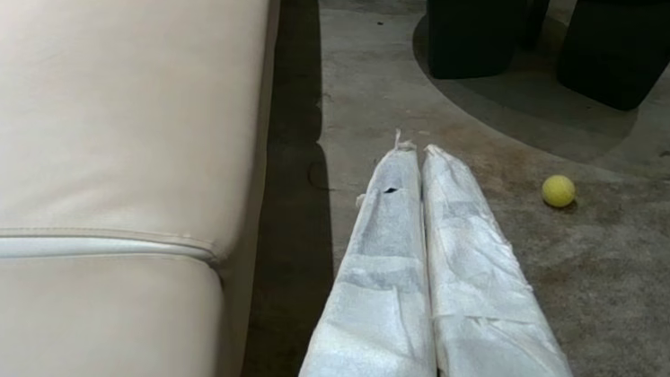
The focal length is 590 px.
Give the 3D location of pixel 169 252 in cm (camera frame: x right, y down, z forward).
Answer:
(-12.9, 5.1, 46.3)

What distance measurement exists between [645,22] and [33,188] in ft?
4.45

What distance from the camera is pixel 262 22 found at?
0.80 meters

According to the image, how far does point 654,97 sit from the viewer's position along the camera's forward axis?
1.57 m

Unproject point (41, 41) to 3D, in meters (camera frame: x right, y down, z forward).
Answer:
(-0.334, -0.167, 0.680)

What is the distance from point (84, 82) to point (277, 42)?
3.645 ft

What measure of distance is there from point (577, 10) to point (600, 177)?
45.9 cm

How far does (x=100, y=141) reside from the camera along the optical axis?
55.2 cm

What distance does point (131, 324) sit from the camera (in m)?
0.40

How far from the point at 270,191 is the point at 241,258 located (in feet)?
2.17

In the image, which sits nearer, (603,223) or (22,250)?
(22,250)

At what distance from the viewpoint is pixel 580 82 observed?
60.71 inches

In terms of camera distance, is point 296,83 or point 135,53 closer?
point 135,53

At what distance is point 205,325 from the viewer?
1.352ft

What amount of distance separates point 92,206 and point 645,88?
4.591 ft

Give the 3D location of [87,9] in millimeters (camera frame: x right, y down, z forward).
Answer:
(-310, -225, 748)

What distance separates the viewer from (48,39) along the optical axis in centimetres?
68.5

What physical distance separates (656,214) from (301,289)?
2.525ft

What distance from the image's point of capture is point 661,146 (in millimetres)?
1383

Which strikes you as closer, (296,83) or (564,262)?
(564,262)

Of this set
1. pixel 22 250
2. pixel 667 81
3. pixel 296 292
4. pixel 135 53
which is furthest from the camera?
pixel 667 81

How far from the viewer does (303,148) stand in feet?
4.25

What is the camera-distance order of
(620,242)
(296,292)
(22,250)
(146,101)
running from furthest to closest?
1. (620,242)
2. (296,292)
3. (146,101)
4. (22,250)
